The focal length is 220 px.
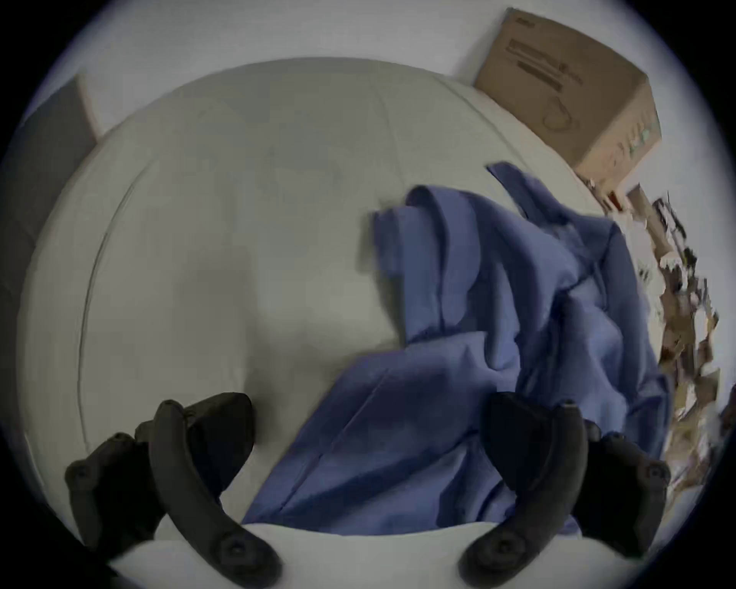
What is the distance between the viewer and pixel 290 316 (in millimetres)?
90

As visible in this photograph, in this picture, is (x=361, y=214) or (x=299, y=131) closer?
(x=361, y=214)

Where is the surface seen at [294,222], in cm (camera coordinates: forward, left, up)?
(10.7, 3.9, 3.9)

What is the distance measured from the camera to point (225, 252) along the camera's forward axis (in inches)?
3.78

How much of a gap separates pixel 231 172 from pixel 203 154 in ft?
0.19

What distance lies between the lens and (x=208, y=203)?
0.11m

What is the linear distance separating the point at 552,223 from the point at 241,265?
0.24 meters

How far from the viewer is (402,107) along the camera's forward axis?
187 millimetres

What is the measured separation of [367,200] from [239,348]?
10.2 centimetres

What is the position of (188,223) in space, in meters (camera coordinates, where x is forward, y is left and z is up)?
(0.100, 0.111, 0.045)

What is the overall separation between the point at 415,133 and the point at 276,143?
0.396 ft

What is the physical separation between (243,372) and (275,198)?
0.10 meters

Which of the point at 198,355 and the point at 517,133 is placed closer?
the point at 198,355

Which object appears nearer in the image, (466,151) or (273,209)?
(273,209)

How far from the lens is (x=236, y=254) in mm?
97

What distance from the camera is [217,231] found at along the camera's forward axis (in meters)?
0.10

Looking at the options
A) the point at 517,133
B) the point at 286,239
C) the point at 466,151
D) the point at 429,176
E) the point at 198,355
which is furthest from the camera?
the point at 517,133

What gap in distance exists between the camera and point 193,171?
11.7cm

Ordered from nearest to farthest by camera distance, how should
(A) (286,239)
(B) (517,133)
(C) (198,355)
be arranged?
(C) (198,355) → (A) (286,239) → (B) (517,133)

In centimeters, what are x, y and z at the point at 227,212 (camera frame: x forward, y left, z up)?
(10.5, 8.3, 4.9)

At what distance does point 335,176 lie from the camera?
4.87 inches

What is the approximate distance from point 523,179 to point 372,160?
148 mm

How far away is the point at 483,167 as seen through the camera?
0.16 metres
